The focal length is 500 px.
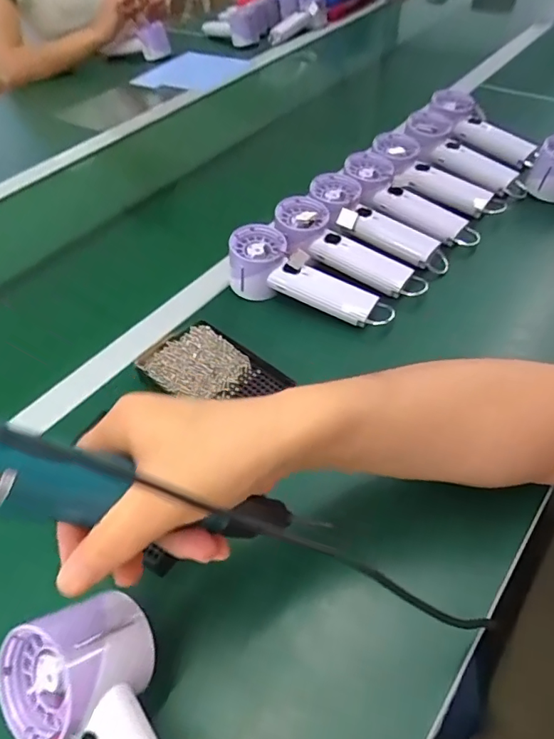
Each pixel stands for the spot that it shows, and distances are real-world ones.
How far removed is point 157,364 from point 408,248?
0.323 metres

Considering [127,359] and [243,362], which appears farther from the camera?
[127,359]

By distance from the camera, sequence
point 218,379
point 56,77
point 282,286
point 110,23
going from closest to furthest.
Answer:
point 218,379 → point 282,286 → point 110,23 → point 56,77

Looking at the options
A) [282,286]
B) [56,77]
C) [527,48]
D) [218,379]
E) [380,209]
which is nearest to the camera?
[218,379]

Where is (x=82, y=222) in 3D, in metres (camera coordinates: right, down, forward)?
(-0.509, -0.384, 1.305)

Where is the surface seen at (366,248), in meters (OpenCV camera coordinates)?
(0.106, -0.143, 0.591)

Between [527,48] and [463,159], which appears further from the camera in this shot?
[527,48]

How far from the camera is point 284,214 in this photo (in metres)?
0.604

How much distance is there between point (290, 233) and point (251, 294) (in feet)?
0.271

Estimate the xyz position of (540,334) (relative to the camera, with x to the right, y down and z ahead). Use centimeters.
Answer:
(39.7, -5.3, 75.1)

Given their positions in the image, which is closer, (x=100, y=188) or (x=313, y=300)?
(x=313, y=300)

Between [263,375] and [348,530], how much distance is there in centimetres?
16.4

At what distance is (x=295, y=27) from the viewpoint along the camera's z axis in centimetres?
121.3

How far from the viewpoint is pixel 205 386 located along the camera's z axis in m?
0.480

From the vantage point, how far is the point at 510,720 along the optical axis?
0.418 meters

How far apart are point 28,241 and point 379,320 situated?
1.109 metres

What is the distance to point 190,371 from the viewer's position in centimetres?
48.7

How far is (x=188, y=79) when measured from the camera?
1233 mm

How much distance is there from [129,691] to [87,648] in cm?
3.4

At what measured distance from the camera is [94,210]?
128.1 centimetres

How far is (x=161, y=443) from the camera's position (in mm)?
251

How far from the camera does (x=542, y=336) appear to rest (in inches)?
29.70
